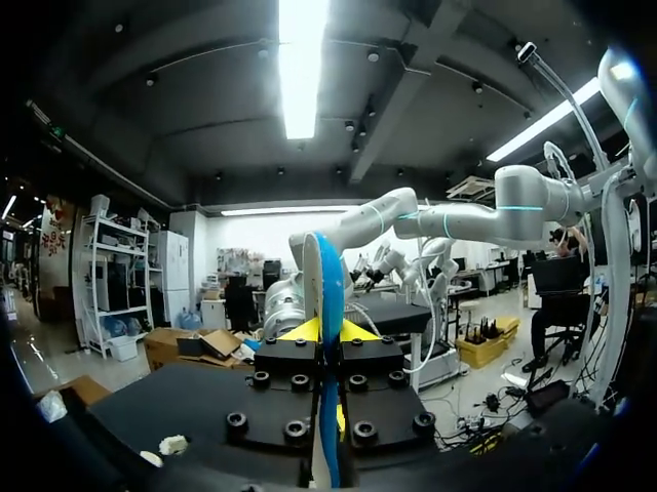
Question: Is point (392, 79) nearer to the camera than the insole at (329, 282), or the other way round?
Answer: the insole at (329, 282)

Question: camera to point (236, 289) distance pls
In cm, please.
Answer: 333.4cm

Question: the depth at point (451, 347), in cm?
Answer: 148.6cm

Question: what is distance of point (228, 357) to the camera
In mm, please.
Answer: 1147mm

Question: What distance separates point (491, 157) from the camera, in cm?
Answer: 255.6cm

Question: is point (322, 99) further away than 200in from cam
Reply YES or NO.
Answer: NO

